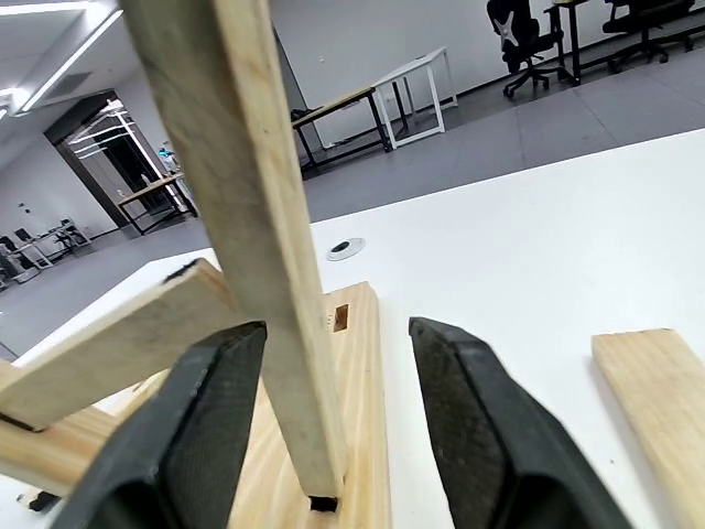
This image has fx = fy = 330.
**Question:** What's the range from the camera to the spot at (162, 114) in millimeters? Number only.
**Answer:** 75

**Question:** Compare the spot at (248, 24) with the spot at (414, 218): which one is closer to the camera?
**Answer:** spot at (248, 24)

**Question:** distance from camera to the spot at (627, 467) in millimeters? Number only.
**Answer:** 146

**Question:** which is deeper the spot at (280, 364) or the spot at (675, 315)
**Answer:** spot at (675, 315)

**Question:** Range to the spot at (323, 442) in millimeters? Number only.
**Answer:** 130

